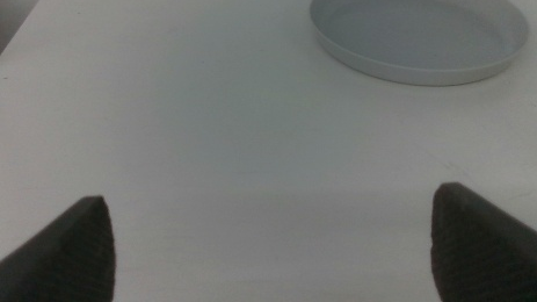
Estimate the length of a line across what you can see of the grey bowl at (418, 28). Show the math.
Actual size ≈ 18.2 cm
Edge pixels: (311, 13), (523, 44)
Size in the image = sqrt((523 - 311)^2 + (44 - 13)^2) = 214 px
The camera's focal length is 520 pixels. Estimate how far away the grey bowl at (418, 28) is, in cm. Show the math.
Distance from the camera = focal length * actual size / size in the image = 520 * 18.2 / 214 = 44.2 cm
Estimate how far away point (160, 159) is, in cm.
34.1
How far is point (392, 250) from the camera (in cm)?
27.9
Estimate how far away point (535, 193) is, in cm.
31.1
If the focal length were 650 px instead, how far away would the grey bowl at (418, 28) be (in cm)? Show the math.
Distance from the camera = focal length * actual size / size in the image = 650 * 18.2 / 214 = 55.3 cm
